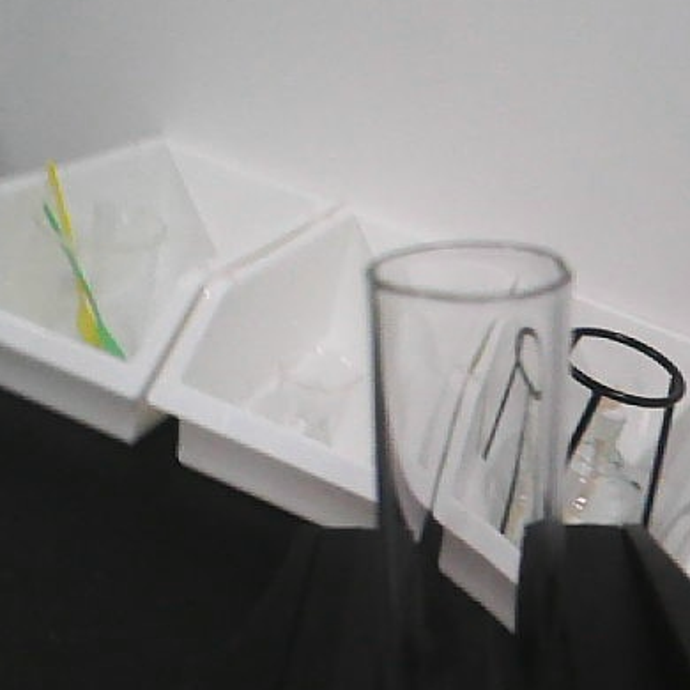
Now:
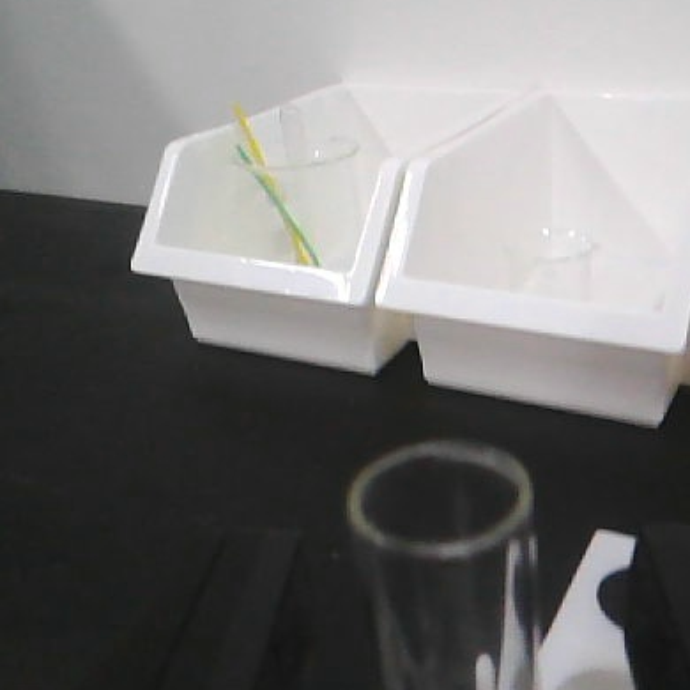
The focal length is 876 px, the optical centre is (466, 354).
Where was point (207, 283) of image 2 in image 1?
out of view
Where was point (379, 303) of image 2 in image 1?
[150, 401]
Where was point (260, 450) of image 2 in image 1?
[4, 517]
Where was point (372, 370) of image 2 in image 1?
[129, 440]
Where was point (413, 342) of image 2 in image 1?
[176, 419]
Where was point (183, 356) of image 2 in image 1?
out of view
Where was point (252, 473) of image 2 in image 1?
out of view
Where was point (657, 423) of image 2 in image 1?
hidden
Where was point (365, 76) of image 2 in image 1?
[187, 137]
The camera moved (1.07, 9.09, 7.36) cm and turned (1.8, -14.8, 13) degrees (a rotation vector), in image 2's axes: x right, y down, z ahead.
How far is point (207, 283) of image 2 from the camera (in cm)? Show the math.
Match in image 1: out of view, so can't triangulate
Depth by eye ≈ 48.5 cm
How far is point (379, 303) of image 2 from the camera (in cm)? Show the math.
Match in image 1: (150, 401)
Lens distortion: small
Corrected for the turn = (150, 401) rotated by (-1.8, 14.8, -13) degrees = (407, 467)
Shift in y = 467 - 303 = 164 px
Pixels from centre = 467 - 354 = 113 px
Depth = (focal length * move down - pixels from centre * move ahead) / shift = (876 * 9.09 - 113 * 7.36) / 164 = (7962.84 - 831.68) / 164 = 7131.16 / 164 = 43.5 cm
